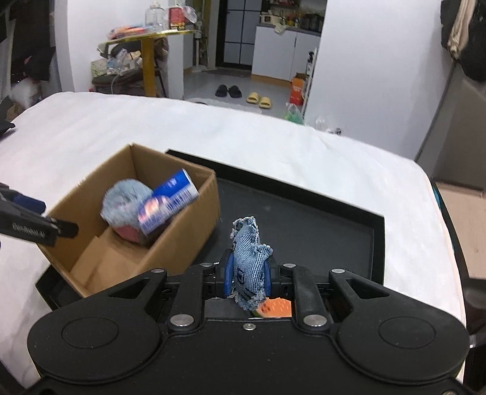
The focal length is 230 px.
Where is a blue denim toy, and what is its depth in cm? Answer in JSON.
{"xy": [250, 254], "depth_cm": 12.1}
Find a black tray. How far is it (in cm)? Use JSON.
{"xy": [318, 232], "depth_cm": 34.3}
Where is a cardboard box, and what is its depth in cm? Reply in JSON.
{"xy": [93, 261], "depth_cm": 25.8}
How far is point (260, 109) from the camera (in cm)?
180.9
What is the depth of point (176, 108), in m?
0.676
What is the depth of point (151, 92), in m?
1.154
